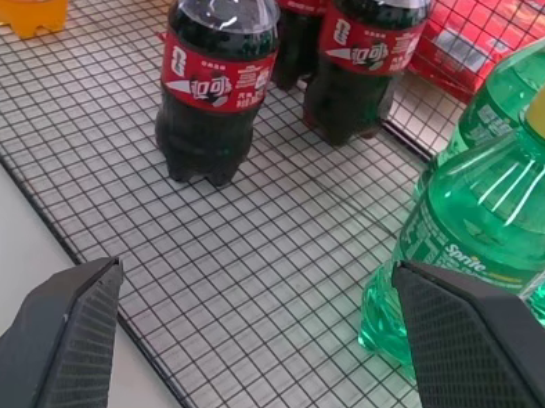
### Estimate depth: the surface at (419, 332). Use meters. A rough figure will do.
0.10 m

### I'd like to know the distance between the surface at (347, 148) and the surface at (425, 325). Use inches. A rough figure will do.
13 in

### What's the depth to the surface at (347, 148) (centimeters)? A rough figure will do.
41 cm

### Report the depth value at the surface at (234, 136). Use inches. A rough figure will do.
13 in

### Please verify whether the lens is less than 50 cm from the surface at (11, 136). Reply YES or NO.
YES

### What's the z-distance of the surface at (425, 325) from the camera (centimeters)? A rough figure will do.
10 cm

